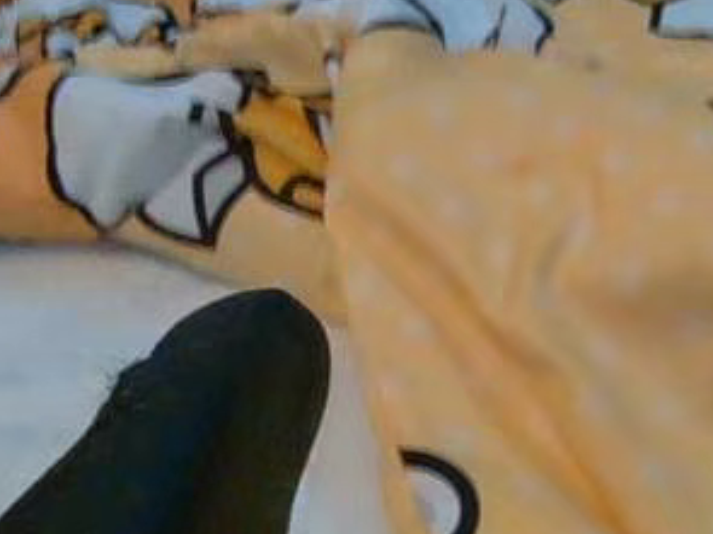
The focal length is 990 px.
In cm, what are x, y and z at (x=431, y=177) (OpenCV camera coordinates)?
(2.7, -3.1, 35.2)

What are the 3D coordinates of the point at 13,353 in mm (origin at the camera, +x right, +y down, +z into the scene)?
(-140, 36, 434)

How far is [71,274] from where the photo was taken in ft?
1.537

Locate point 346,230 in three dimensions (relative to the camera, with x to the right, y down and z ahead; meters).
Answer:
(-0.003, -0.013, 0.359)

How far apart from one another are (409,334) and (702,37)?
0.930ft

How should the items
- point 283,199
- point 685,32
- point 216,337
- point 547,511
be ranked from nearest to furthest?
point 216,337 → point 547,511 → point 283,199 → point 685,32

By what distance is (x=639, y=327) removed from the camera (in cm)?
30.3

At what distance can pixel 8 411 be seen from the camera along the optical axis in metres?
0.406

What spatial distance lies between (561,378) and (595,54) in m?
0.266

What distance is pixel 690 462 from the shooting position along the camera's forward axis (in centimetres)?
28.3

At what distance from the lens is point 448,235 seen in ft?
1.106

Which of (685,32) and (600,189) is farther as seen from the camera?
(685,32)

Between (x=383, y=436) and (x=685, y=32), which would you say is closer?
(x=383, y=436)

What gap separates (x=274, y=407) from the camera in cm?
8.9

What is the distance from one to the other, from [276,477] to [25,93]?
42.9 cm

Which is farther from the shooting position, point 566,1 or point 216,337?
point 566,1

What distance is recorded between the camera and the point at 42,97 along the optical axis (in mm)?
475

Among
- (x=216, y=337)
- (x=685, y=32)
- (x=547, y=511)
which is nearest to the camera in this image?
(x=216, y=337)

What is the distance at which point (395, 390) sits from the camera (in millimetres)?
319

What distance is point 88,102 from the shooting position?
0.467 metres

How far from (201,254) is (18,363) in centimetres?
8.5

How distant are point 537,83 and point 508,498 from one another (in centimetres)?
16.0

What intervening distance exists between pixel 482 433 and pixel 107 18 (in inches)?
17.67
